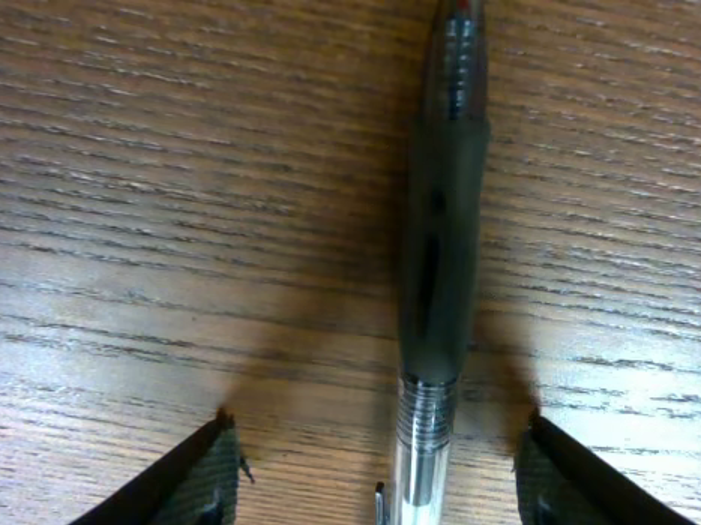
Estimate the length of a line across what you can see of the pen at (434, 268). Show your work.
Physical size ≈ 1.1 cm
Endpoints: (402, 266), (474, 272)
Size in pixels = √((474 − 402)² + (272 − 266)²) = 72 px
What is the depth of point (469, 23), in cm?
6.2
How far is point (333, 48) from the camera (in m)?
0.067
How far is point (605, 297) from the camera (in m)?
0.083
